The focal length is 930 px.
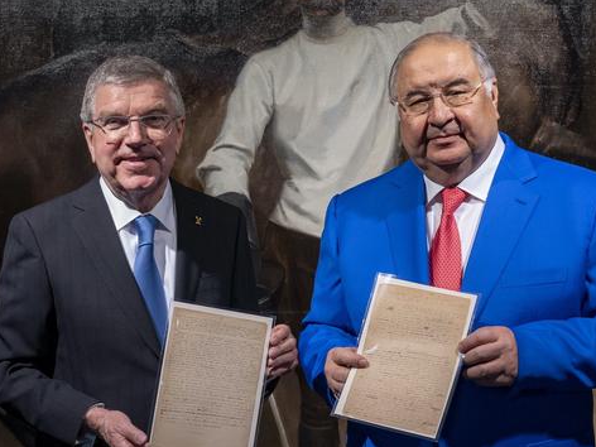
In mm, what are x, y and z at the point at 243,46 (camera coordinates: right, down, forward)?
(-242, -781, 4114)

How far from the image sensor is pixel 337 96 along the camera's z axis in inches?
162

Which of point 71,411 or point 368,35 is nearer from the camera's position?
point 71,411

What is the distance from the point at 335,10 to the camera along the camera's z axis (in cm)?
410

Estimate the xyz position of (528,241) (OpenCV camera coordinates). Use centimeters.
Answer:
(60, 5, 243)

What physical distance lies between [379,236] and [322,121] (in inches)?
63.2

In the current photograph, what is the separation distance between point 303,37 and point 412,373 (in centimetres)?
215

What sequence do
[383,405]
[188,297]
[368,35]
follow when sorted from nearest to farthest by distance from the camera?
1. [383,405]
2. [188,297]
3. [368,35]

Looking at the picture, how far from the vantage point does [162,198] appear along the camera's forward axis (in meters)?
2.86

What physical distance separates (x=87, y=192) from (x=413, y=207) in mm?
1014

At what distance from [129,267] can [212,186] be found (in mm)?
1382

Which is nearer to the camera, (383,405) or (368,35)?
(383,405)

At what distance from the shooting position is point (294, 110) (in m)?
4.11

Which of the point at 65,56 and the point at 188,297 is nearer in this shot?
the point at 188,297

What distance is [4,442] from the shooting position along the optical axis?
13.8 feet

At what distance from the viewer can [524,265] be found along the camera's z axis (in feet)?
7.90

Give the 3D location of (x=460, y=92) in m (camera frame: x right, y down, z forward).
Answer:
(0.43, -0.35, 2.47)

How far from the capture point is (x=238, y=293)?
2.91 m

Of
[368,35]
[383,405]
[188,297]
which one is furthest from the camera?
[368,35]

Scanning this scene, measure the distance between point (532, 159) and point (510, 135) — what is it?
5.10 feet

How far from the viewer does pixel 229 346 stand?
2.59 m

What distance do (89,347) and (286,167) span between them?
1.62 meters

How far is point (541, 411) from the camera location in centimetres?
241
